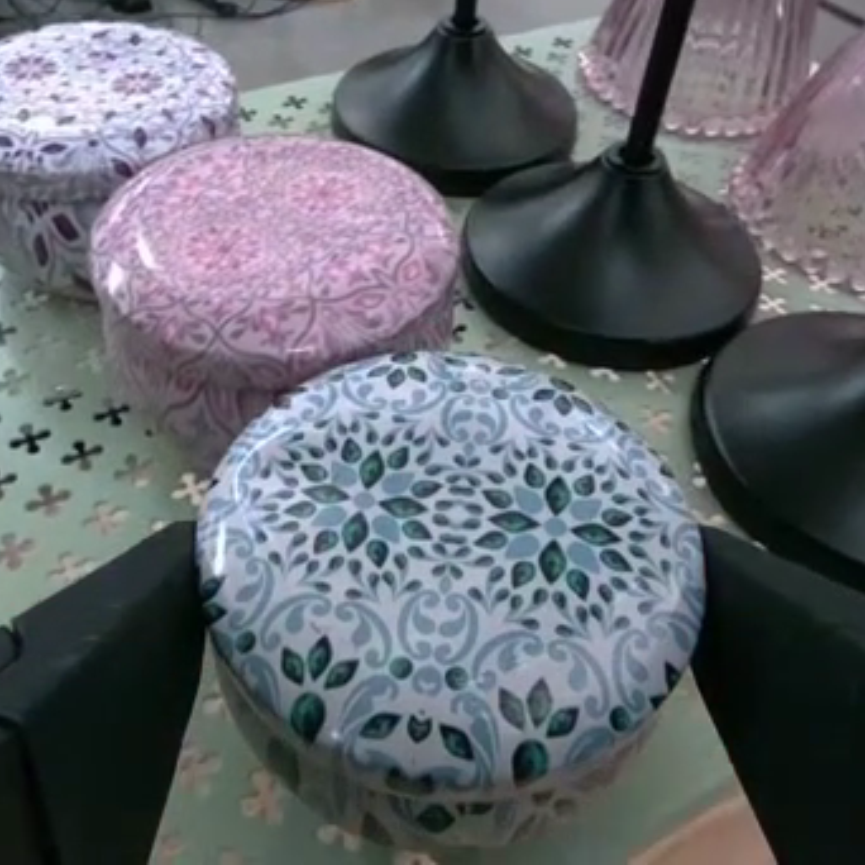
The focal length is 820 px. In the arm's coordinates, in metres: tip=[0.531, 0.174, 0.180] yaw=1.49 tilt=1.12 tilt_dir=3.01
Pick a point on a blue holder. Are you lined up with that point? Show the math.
Blue holder: at (446, 590)
Spot straight below the gripper: (446, 559)
Error right in the picture ≈ -0.003 m
Error up in the picture ≈ -0.013 m
Picture right, in the arm's axes = (cos(yaw), sin(yaw)) = (cos(1.49), sin(1.49)) = (0.081, 0.997)
Picture up, in the arm's axes = (-sin(yaw), cos(yaw)) = (-0.997, 0.081)
Move = error right · picture right + error up · picture up = -0.003 · (0.081, 0.997) + (-0.013) · (-0.997, 0.081) = (0.013, -0.004) m
Target = tip + move = (0.531, 0.174) + (0.013, -0.004) = (0.544, 0.170) m
Distance to move = √(0.013² + (-0.004)²) = 0.014 m
Lined up (within 0.02 m)? 0.014 < 0.02, so yes
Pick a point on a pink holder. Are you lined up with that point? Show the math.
Pink holder: at (282, 259)
Spot straight below the gripper: (446, 559)
Error right in the picture ≈ -0.026 m
Error up in the picture ≈ 0.049 m
Picture right, in the arm's axes = (cos(yaw), sin(yaw)) = (cos(1.49), sin(1.49)) = (0.081, 0.997)
Picture up, in the arm's axes = (-sin(yaw), cos(yaw)) = (-0.997, 0.081)
Move = error right · picture right + error up · picture up = -0.026 · (0.081, 0.997) + 0.049 · (-0.997, 0.081) = (-0.051, -0.022) m
Target = tip + move = (0.531, 0.174) + (-0.051, -0.022) = (0.480, 0.152) m
Distance to move = √((-0.051)² + (-0.022)²) = 0.056 m
Lined up (within 0.02 m)? 0.056 ≥ 0.02, so no
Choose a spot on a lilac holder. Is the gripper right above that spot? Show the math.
Lilac holder: at (82, 102)
Spot straight below the gripper: (446, 559)
Error right in the picture ≈ -0.069 m
Error up in the picture ≈ 0.092 m
Picture right, in the arm's axes = (cos(yaw), sin(yaw)) = (cos(1.49), sin(1.49)) = (0.081, 0.997)
Picture up, in the arm's axes = (-sin(yaw), cos(yaw)) = (-0.997, 0.081)
Move = error right · picture right + error up · picture up = -0.069 · (0.081, 0.997) + 0.092 · (-0.997, 0.081) = (-0.097, -0.061) m
Target = tip + move = (0.531, 0.174) + (-0.097, -0.061) = (0.434, 0.113) m
Distance to move = √((-0.097)² + (-0.061)²) = 0.115 m
Lined up (within 0.02 m)? 0.115 ≥ 0.02, so no
